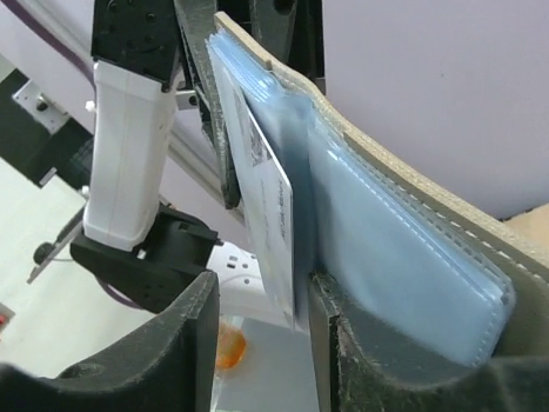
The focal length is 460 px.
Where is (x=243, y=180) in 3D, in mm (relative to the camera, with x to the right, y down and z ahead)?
(-11, -9, 166)

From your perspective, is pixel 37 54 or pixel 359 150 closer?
pixel 359 150

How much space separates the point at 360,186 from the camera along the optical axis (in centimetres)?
10.0

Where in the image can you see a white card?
(270, 192)

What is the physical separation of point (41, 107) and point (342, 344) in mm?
1188

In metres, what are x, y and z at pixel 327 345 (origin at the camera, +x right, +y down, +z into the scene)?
(0.011, 0.029, 0.095)

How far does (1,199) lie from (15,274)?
0.434m

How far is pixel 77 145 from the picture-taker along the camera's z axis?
3.735 feet

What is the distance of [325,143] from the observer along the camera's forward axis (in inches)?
4.33

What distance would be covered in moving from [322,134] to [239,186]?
7.3 cm

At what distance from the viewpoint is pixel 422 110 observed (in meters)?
0.634

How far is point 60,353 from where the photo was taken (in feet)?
7.978

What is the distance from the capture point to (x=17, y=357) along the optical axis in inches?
90.76

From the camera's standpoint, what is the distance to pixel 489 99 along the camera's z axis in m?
0.601

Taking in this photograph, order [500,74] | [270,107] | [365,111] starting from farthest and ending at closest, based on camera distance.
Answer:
[365,111], [500,74], [270,107]

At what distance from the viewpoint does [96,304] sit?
8.648 ft

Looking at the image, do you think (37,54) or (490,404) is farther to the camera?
(37,54)

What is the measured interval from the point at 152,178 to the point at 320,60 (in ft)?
0.697
